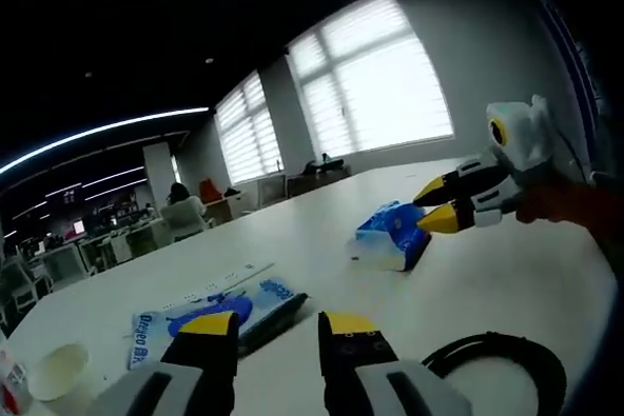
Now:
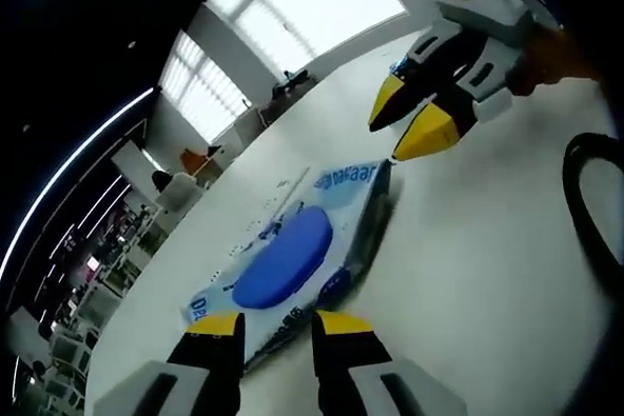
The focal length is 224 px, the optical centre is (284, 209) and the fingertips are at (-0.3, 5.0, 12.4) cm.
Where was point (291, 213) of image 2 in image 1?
[234, 294]
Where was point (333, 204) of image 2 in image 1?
[260, 304]
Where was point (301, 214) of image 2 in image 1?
[238, 299]
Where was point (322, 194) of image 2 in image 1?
[259, 292]
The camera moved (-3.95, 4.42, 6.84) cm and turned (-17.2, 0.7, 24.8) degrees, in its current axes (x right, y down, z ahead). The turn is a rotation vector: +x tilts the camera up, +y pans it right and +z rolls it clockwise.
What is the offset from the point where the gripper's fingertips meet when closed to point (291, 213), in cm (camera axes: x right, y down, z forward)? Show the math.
In image 1: (234, 294)
Lens distortion: small
Corrected for the turn = (234, 294) rotated by (17.2, -0.7, -24.8) degrees = (259, 237)
Parallax in x = 259 - 291 = -32 px
Pixels from centre = 259 - 284 = -25 px
Depth = (focal length * move right - pixels from centre * move ahead) / parallax = (224 * (-3.95) - (-25) * 6.84) / (-32) = (-884.8 - (-171)) / (-32) = -713.8 / (-32) = 22.3 cm
Right of the camera = (x - centre x) * depth / focal length = (291 - 284) * 22.3 / 224 = 0.7 cm
Down from the camera = (y - centre y) * depth / focal length = (213 - 209) * 22.3 / 224 = 0.4 cm
Offset = (right, down, depth) - fingertips = (0.7, 0.4, 22.3) - (-0.3, 5.0, 12.4) = (1.0, -4.6, 9.9) cm
Between the fingers? no
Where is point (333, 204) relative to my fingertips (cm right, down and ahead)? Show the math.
In image 1: (260, 304)
Lens distortion: small
Corrected for the turn = (260, 304) rotated by (17.2, -0.7, -24.8) degrees = (284, 235)
Parallax in x = 284 - 333 = -49 px
Pixels from centre = 284 - 284 = 0 px
Depth = (focal length * move right - pixels from centre * move ahead) / parallax = (224 * (-3.95) - 0 * 6.84) / (-49) = (-884.8 - 0) / (-49) = -884.8 / (-49) = 18.1 cm
Right of the camera = (x - centre x) * depth / focal length = (333 - 284) * 18.1 / 224 = 4.0 cm
Down from the camera = (y - centre y) * depth / focal length = (204 - 209) * 18.1 / 224 = -0.4 cm
Offset = (right, down, depth) - fingertips = (4.0, -0.4, 18.1) - (-0.3, 5.0, 12.4) = (4.3, -5.4, 5.7) cm
Between the fingers? no
